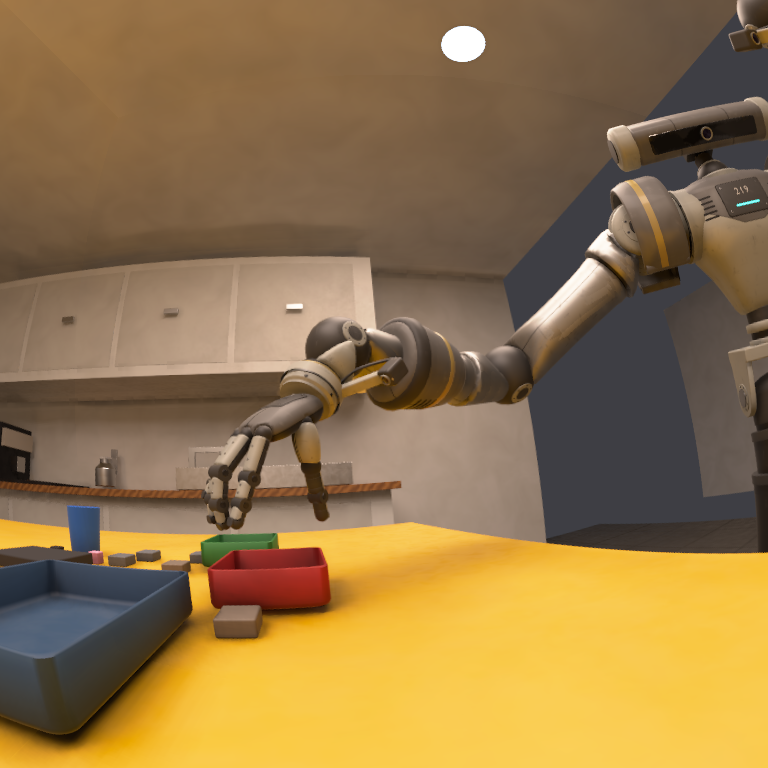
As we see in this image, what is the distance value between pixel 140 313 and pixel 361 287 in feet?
5.750

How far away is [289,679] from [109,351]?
10.086ft

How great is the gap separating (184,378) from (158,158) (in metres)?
1.581

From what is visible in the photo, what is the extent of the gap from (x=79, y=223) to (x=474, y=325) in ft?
12.547

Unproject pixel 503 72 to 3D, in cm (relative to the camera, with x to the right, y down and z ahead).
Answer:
(69.1, -180.0, 170.5)

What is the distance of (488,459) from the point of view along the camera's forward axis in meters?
3.535

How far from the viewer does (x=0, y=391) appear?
7.684ft

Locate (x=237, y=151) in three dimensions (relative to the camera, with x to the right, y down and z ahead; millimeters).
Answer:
(-959, -1522, 2147)

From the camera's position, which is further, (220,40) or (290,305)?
(290,305)

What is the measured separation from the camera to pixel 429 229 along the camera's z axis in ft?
10.612

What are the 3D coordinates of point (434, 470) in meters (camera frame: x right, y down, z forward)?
(0.446, 0.763, 3.402)

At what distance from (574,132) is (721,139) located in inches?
90.79

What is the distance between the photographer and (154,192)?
231.7cm

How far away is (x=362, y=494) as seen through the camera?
2.576 meters

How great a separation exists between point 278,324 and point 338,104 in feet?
5.186

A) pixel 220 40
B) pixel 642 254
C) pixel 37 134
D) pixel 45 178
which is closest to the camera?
pixel 642 254

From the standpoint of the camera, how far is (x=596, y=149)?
2.252m

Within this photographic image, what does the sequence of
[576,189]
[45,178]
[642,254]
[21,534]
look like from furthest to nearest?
[576,189] → [45,178] → [21,534] → [642,254]

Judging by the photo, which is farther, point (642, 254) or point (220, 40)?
point (220, 40)

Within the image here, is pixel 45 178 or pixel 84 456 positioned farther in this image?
pixel 84 456

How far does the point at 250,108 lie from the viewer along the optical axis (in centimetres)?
183.7

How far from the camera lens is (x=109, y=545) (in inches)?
23.89

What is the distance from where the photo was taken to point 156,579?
0.808 ft
